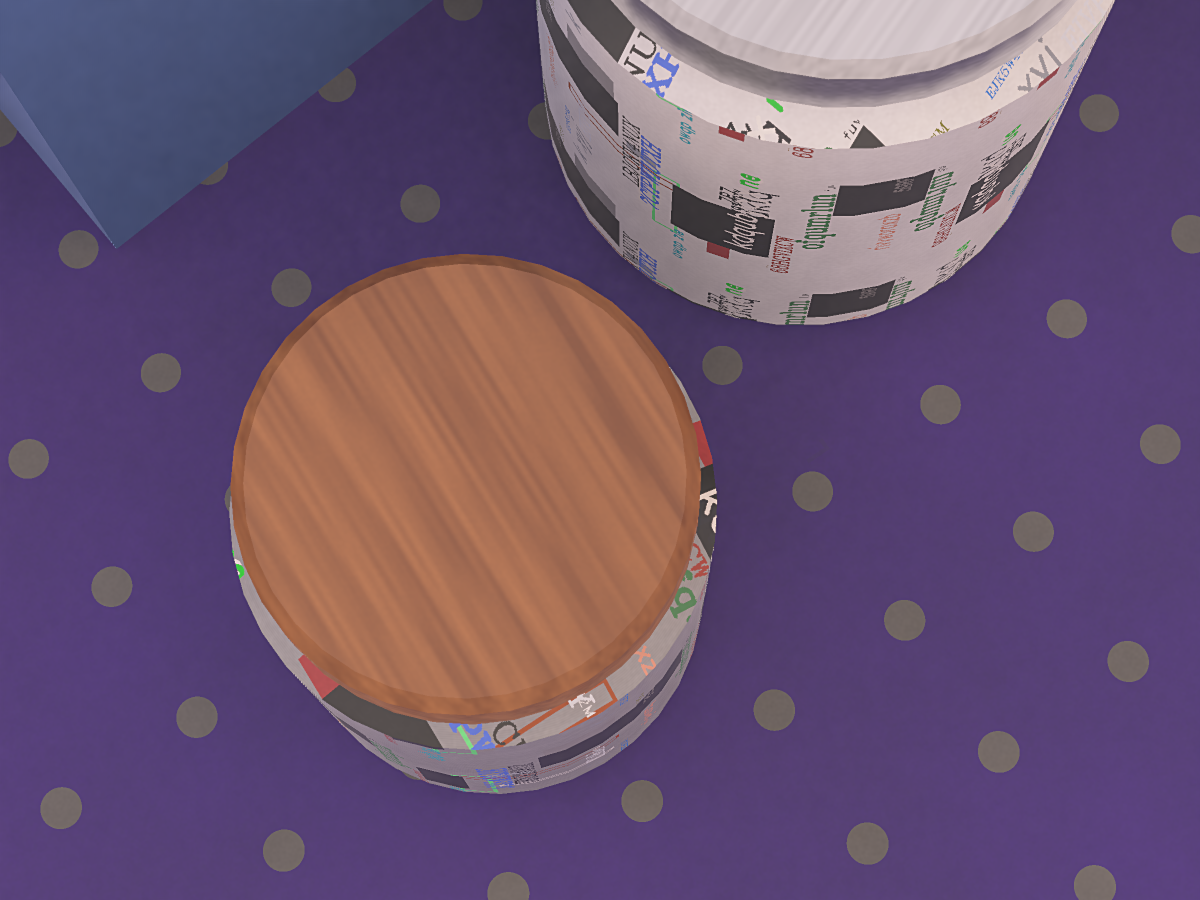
<question>teleop here, will the jar @ [476, 520] fit between the pads at 1 in open?
A. Yes
B. No</question>
<answer>B</answer>
